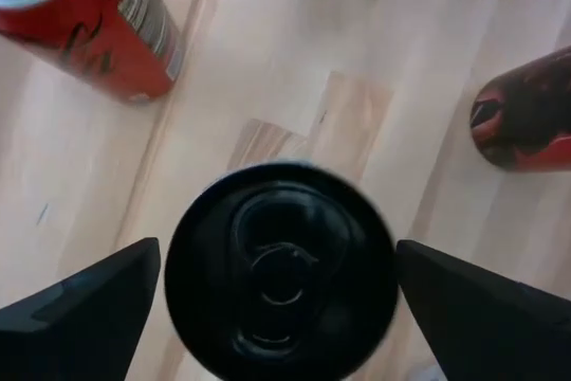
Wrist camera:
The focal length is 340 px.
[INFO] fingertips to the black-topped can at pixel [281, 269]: 1 centimetre
